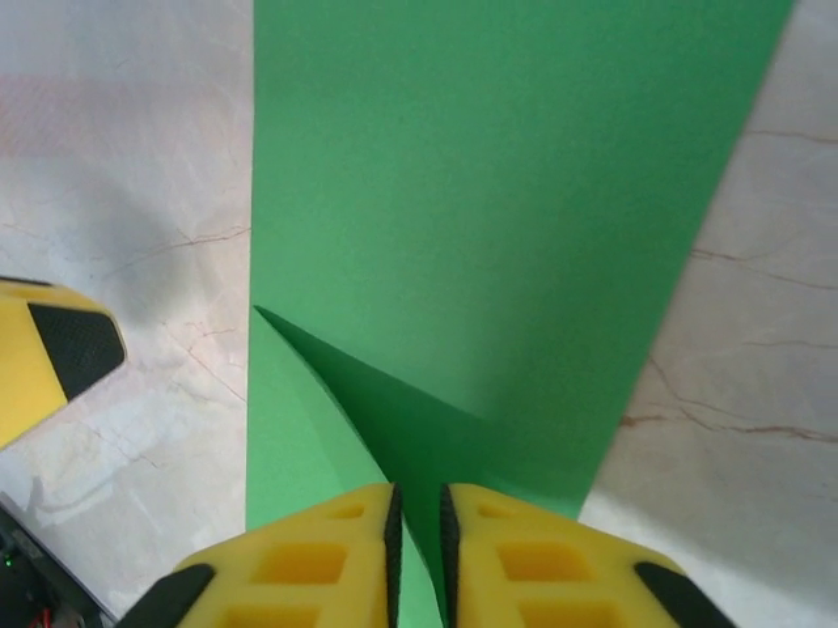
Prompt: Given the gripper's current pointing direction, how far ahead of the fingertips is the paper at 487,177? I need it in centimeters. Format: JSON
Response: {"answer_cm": 2.5}

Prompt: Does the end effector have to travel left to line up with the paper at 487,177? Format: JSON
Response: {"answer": false}

